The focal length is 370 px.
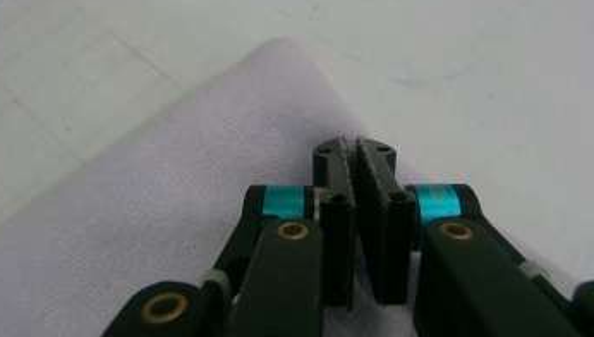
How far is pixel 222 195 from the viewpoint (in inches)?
4.45

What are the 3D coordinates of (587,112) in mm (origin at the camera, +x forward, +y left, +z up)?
(147, -120, 23)

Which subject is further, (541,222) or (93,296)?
(541,222)

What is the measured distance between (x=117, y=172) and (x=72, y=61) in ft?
0.247

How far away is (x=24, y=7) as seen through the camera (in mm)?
176

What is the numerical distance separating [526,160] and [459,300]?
0.107 m

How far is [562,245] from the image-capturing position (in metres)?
0.127

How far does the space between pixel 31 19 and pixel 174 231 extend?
0.141 meters

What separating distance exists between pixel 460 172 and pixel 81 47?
0.554 feet

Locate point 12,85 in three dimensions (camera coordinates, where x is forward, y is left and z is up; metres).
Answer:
(0.159, 0.119, 0.035)

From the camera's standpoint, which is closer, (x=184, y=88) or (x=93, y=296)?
(x=93, y=296)

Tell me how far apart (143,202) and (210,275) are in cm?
5.0

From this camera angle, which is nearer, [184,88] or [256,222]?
[256,222]

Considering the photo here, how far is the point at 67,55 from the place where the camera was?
165 mm

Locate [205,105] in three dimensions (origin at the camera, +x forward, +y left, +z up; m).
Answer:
(0.132, 0.032, 0.022)

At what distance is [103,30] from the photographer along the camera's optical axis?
170 millimetres

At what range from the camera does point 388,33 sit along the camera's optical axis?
165 millimetres

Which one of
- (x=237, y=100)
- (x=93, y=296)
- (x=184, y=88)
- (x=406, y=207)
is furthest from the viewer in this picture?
(x=184, y=88)

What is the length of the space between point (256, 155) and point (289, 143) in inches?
0.46

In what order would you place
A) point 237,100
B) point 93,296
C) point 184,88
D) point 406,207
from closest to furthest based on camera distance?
point 406,207
point 93,296
point 237,100
point 184,88

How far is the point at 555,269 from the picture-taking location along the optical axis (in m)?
0.124

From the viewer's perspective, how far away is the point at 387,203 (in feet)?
0.252

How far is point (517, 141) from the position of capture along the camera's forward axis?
5.63 inches
